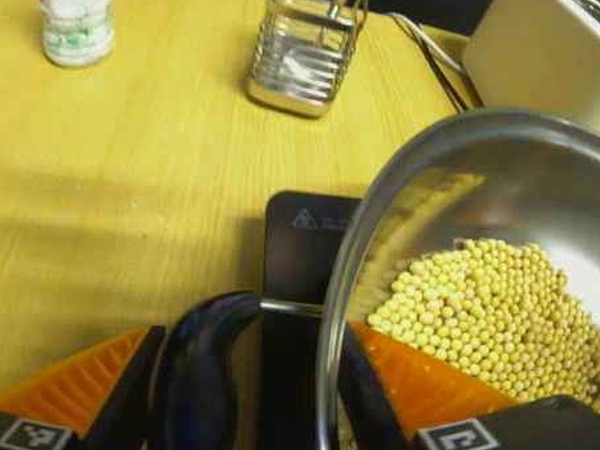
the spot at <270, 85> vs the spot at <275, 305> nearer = The spot at <275, 305>
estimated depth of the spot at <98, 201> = 25.0 centimetres
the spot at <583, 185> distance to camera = 22.1 centimetres
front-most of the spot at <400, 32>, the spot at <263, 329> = The spot at <263, 329>
